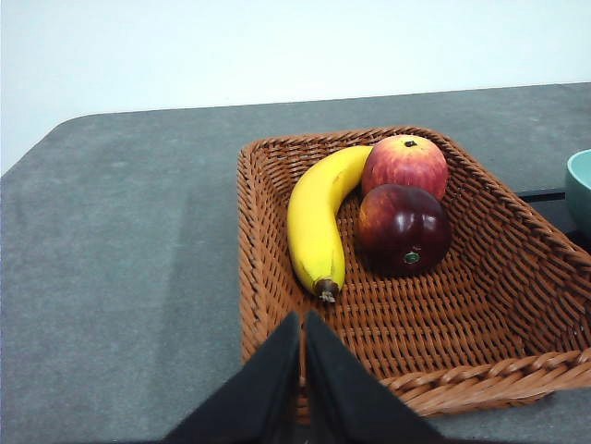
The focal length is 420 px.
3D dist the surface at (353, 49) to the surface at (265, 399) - 72.1 centimetres
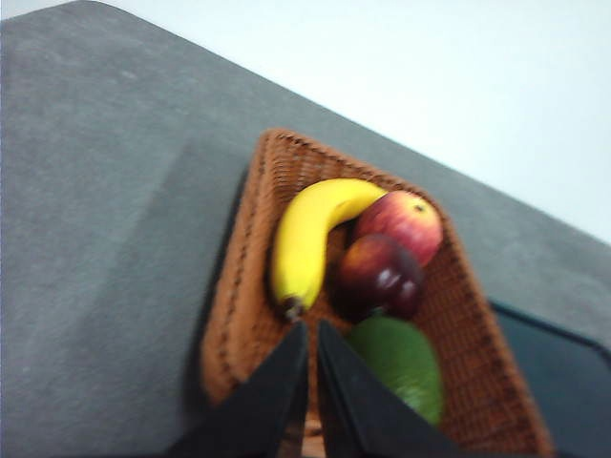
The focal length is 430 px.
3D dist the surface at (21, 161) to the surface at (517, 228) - 68.2 centimetres
